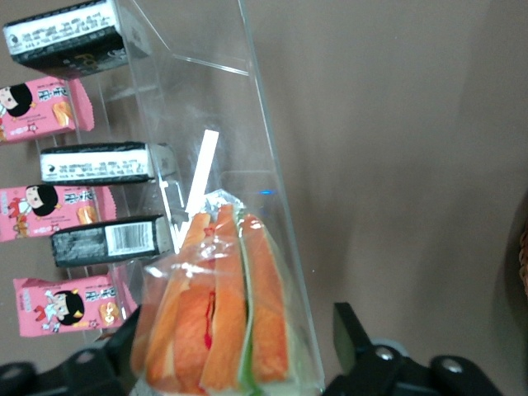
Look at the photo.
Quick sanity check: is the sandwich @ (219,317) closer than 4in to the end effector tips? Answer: yep
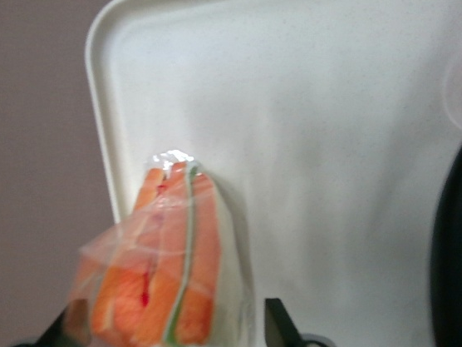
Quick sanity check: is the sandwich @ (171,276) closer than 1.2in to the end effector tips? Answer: nope
